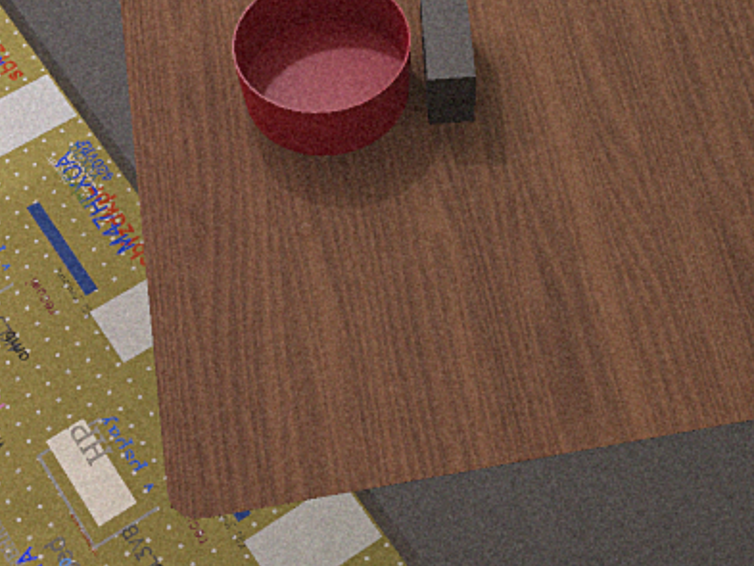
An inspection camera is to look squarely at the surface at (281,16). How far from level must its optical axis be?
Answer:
3 degrees
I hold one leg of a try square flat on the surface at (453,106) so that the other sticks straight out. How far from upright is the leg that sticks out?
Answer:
90 degrees
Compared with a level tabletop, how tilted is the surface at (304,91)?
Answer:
0 degrees
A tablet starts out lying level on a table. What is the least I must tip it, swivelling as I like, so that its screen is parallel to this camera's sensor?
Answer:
30 degrees
